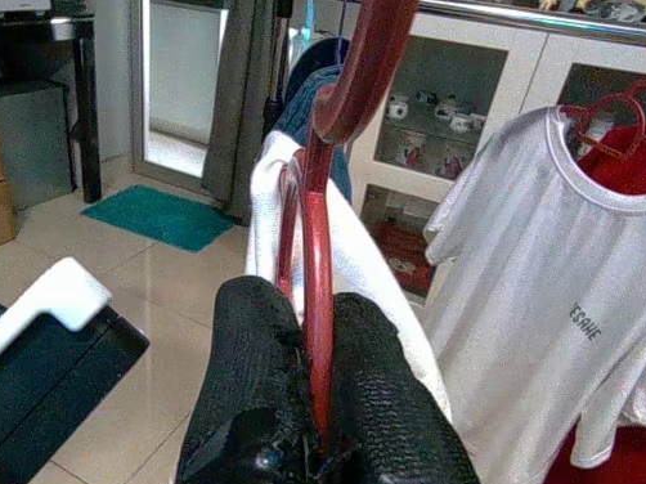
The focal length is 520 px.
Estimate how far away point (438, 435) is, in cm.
6.1
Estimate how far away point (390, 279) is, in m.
0.12
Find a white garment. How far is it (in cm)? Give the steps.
Location: (548, 323)
Opposite edges: (548, 110), (548, 466)
Span in the image = 466 - 110 = 356 px
Physical span ~ 45.9 cm
Distance from the camera = focal length * physical span / span in the image = 520 * 45.9 / 356 = 67.0 cm
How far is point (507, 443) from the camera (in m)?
0.71
